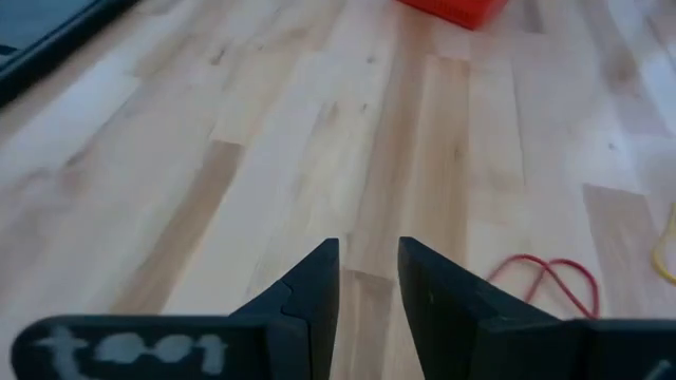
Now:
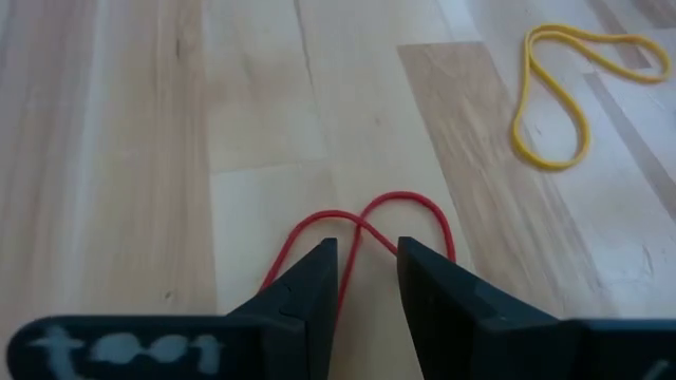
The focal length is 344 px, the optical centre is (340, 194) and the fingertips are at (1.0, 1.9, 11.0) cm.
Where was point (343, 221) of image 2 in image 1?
[535, 264]
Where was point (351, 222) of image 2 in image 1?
[539, 265]
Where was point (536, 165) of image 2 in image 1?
[668, 279]
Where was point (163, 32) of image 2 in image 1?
[449, 143]
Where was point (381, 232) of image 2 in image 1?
[561, 279]
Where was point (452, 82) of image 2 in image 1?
[616, 215]
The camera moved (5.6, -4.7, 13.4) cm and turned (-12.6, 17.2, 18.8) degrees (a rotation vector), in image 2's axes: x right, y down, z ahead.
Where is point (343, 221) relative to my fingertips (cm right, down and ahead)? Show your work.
Same point in image 1: (535, 264)
Lens distortion: small
Corrected for the turn = (535, 264) rotated by (12.6, -17.2, -18.8) degrees = (415, 142)
Shift in y = 142 − 221 = -79 px
Pixels from centre = 142 − 194 = -52 px
Depth = (focal length × move down − pixels from centre × move ahead) / shift = (344 × (-4.7) − (-52) × 13.4) / (-79) = (-1616.8 − (-696.8)) / (-79) = -920 / (-79) = 11.6 cm
Right of the camera = (x − centre x) × depth / focal length = (343 − 340) × 11.6 / 344 = 0.1 cm
Down from the camera = (y − centre y) × depth / focal length = (221 − 194) × 11.6 / 344 = 0.9 cm
Offset = (right, down, depth) − fingertips = (0.1, 0.9, 11.6) − (1.0, 1.9, 11.0) = (-0.9, -1.0, 0.6) cm
Is that point where the fingertips would close? maybe
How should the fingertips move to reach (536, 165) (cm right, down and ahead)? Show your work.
Same point in image 1: (668, 279)
Lens distortion: small
Corrected for the turn = (668, 279) rotated by (12.6, -17.2, -18.8) degrees = (509, 120)
Shift in y = 120 − 165 = -45 px
Pixels from centre = 120 − 194 = -74 px
Depth = (focal length × move down − pixels from centre × move ahead) / shift = (344 × (-4.7) − (-74) × 13.4) / (-45) = (-1616.8 − (-991.6)) / (-45) = -625.2 / (-45) = 13.9 cm
Right of the camera = (x − centre x) × depth / focal length = (536 − 340) × 13.9 / 344 = 7.9 cm
Down from the camera = (y − centre y) × depth / focal length = (165 − 194) × 13.9 / 344 = -1.2 cm
Offset = (right, down, depth) − fingertips = (7.9, -1.2, 13.9) − (1.0, 1.9, 11.0) = (6.9, -3.1, 2.9) cm
Is that point where the fingertips would close? no
